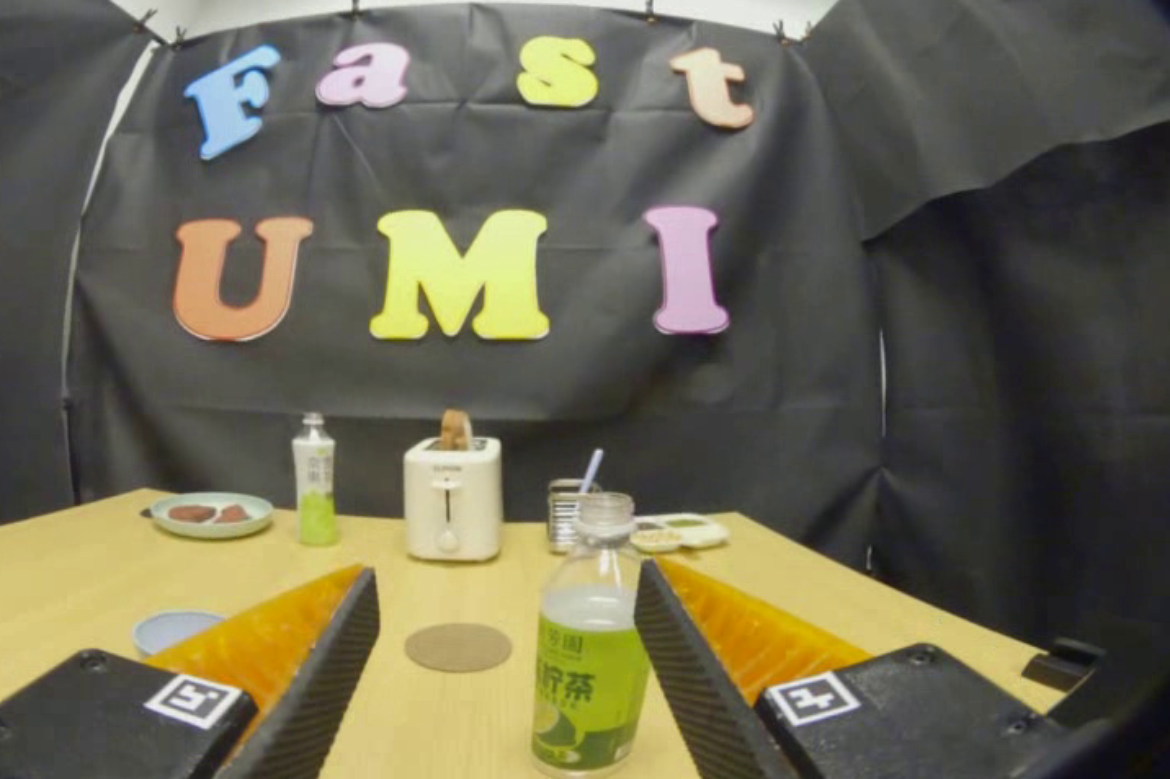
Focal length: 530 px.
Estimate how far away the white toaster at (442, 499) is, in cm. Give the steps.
Actual span ~ 12.5 cm
Endpoints: (404, 499), (500, 499)
Span in the image = 500 - 404 = 96 px
Distance = focal length * actual span / span in the image = 530 * 12.5 / 96 = 69.0 cm
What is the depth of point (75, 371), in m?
0.905
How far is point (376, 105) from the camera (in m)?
1.029
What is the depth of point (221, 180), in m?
1.020
